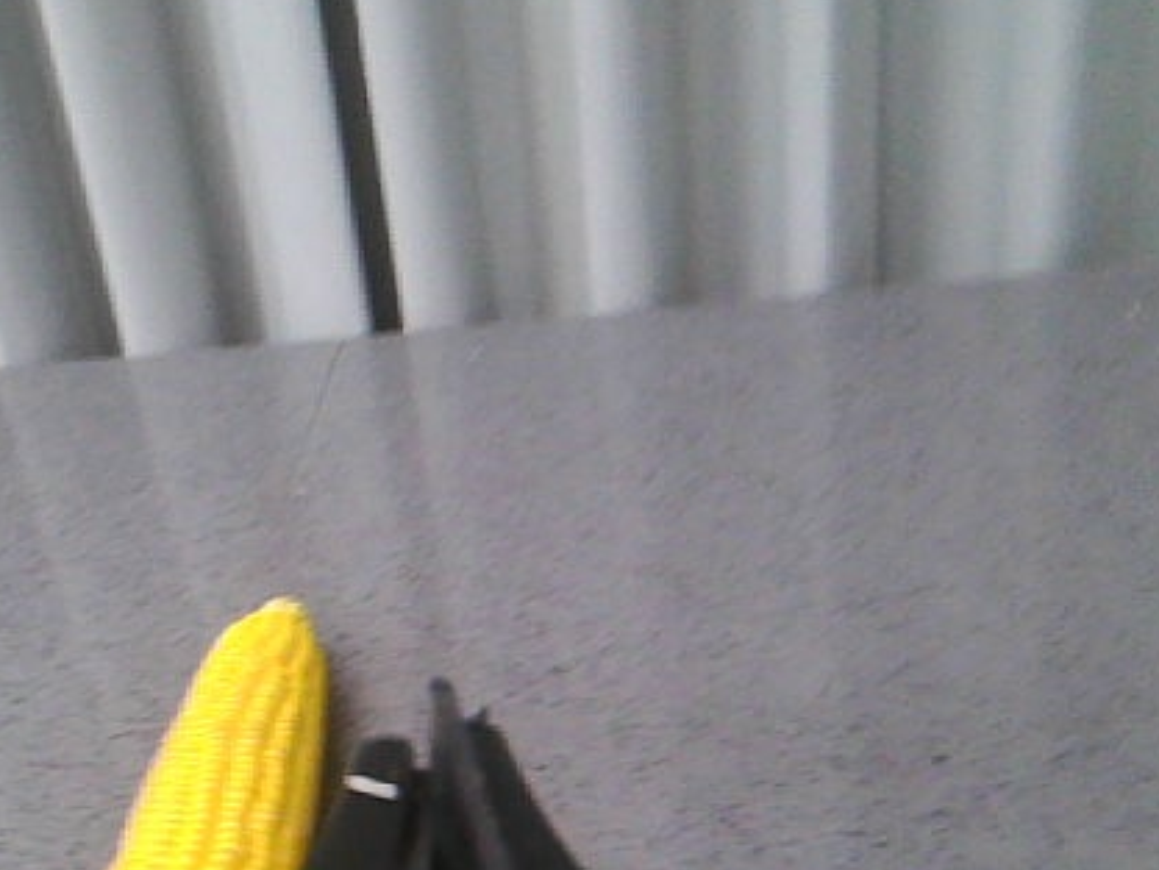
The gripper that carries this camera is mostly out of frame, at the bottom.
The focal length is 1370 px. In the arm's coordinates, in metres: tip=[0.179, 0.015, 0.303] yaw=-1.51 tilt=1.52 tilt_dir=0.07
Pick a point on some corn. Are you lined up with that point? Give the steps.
Corn: at (218, 829)
Spot straight below the gripper: below the picture
Error right in the picture ≈ -0.079 m
Error up in the picture ≈ 0.192 m
Picture right, in the arm's axes = (cos(yaw), sin(yaw)) = (cos(-1.51), sin(-1.51)) = (0.061, -0.998)
Picture up, in the arm's axes = (-sin(yaw), cos(yaw)) = (0.998, 0.061)
Move = error right × picture right + error up × picture up = -0.079 × (0.061, -0.998) + 0.192 × (0.998, 0.061) = (0.187, 0.091) m
Goal = tip + move = (0.179, 0.015) + (0.187, 0.091) = (0.366, 0.106) m
Distance to move = √(0.187² + 0.091²) = 0.208 m
Lined up (within 0.02 m)? 0.208 ≥ 0.02, so no
